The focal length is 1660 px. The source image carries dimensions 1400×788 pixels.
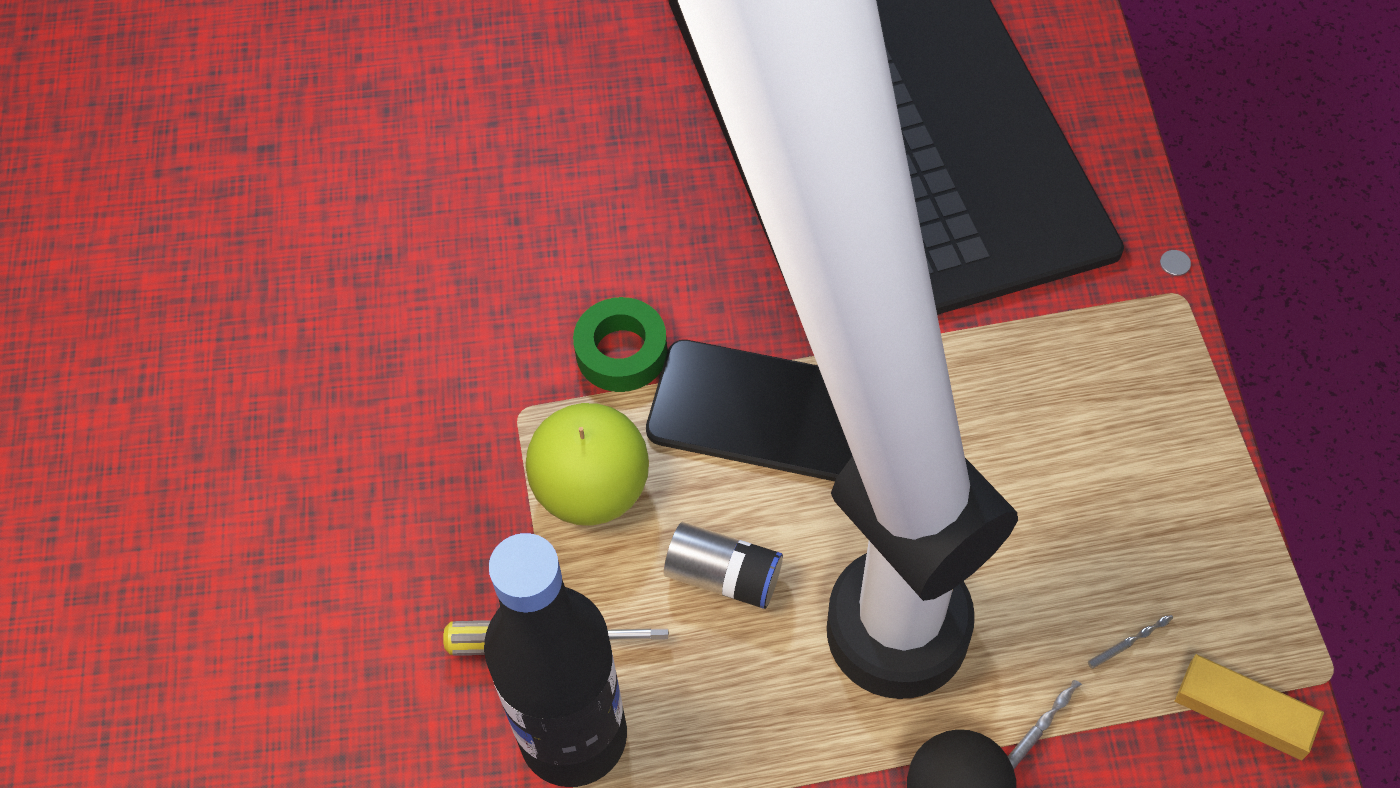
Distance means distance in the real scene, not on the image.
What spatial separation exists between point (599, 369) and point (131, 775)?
1.151 feet

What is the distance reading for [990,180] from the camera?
1.08 metres

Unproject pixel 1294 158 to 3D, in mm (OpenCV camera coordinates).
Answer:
(769, -305, 2146)

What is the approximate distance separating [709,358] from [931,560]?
297 mm

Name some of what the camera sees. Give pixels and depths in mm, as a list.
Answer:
- coin (1175,262): 1058 mm
- phone (747,410): 1004 mm

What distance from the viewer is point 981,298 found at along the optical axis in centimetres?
104.3

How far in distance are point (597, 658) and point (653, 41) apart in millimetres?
531

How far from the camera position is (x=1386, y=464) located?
6.319 feet

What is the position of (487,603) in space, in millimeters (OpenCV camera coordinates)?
(-123, 121, 957)

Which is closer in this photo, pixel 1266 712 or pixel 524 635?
pixel 524 635

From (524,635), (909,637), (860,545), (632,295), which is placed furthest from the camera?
(632,295)

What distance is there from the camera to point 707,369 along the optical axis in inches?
40.12

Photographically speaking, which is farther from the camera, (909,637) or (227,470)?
(227,470)

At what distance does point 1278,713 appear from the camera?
89.3 centimetres

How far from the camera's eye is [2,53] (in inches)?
46.16

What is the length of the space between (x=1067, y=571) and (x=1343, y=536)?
3.490 feet

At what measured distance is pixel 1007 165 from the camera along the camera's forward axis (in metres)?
1.09

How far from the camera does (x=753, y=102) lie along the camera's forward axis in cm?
41.4
